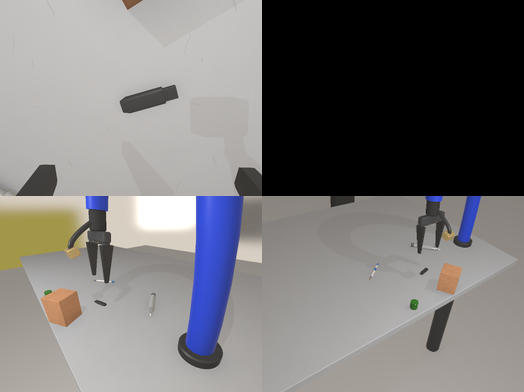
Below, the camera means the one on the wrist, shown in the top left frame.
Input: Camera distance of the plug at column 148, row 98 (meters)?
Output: Maybe 0.186 m.
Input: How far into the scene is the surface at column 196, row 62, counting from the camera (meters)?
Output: About 0.183 m.
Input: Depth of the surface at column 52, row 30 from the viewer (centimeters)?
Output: Depth: 17.4 cm.
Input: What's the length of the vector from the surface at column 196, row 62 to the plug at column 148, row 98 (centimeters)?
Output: My estimate is 5.4 cm.
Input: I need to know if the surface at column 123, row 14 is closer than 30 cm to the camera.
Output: Yep
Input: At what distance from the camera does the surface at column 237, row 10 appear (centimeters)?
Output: That's 17.0 cm.
